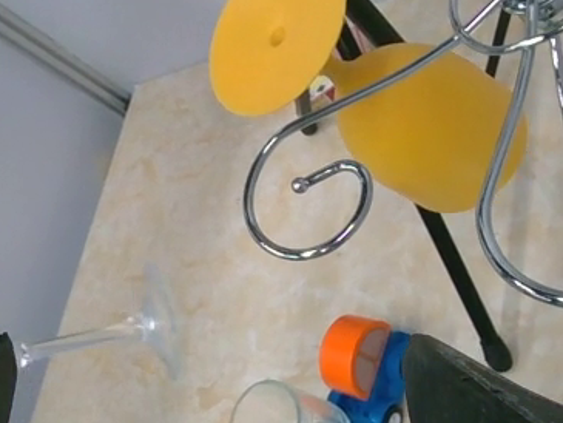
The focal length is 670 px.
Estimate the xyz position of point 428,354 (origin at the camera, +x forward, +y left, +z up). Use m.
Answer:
(0.135, -0.029, -0.029)

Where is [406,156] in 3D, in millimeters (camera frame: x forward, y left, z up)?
(343, -62, 27)

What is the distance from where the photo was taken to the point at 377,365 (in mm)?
531

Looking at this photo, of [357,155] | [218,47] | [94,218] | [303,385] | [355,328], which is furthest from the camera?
[94,218]

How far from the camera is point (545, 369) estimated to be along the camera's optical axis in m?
0.493

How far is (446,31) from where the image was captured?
690 mm

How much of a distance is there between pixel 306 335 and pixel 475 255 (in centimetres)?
17.5

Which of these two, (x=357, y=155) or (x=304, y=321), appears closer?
(x=357, y=155)

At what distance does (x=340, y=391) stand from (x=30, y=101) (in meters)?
0.688

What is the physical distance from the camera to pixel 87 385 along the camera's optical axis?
81.6 centimetres

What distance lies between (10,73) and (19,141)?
0.099m

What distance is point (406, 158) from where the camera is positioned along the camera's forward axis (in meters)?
0.344

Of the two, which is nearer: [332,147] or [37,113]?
[332,147]

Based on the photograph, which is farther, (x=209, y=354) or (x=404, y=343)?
(x=209, y=354)

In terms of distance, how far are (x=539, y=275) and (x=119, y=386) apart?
1.609ft

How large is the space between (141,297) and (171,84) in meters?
0.338

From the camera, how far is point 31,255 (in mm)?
950

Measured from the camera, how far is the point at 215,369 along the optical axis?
692 millimetres

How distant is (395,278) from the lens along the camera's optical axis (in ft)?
1.981

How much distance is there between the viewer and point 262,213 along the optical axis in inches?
29.44

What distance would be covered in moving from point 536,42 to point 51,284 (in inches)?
34.52

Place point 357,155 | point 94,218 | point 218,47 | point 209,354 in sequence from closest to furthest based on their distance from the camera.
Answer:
point 218,47
point 357,155
point 209,354
point 94,218

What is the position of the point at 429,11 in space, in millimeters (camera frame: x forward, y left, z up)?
(716, -150, 204)
